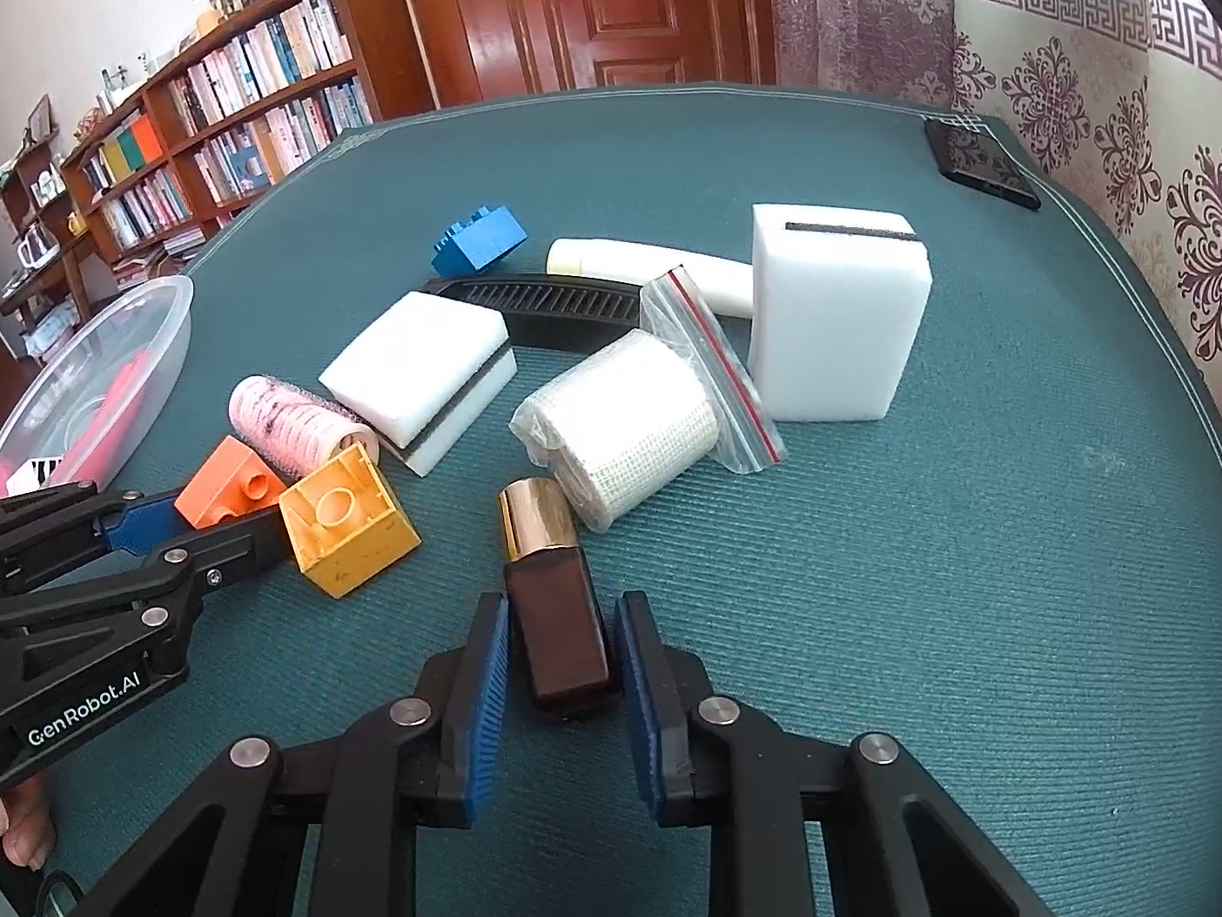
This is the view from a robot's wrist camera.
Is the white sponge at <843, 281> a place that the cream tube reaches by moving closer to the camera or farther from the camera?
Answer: Closer
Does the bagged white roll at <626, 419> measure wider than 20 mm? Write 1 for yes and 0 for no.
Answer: 1
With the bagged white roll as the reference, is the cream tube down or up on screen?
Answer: Up
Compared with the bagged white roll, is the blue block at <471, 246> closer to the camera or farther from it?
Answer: Farther
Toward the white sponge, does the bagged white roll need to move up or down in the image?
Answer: Up
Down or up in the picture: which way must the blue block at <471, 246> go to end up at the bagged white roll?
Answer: Down
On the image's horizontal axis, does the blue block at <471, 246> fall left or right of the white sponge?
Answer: Left
